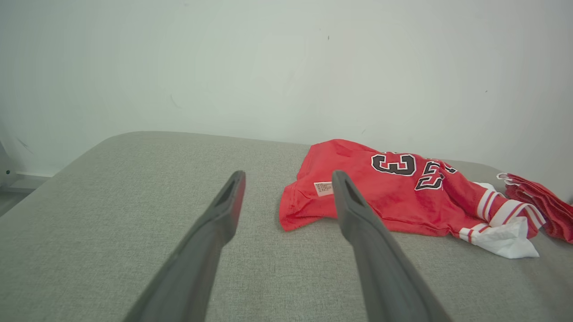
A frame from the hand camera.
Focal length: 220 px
Input: Could you estimate how far pixel [228, 135] is from the camera (centimeters)? Format: JSON
Output: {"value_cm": 65.1}
Input: Need depth of pixel [238, 91] from the camera. Answer in centimeters. Format: JSON
Output: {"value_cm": 59.6}
Input: Pixel [373, 103] is it farther from camera than pixel [303, 23]? Format: JSON
Output: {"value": true}
Input: Give the depth of pixel [163, 145] relative to the camera. Answer in centimeters. Format: JSON
Output: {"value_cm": 40.4}
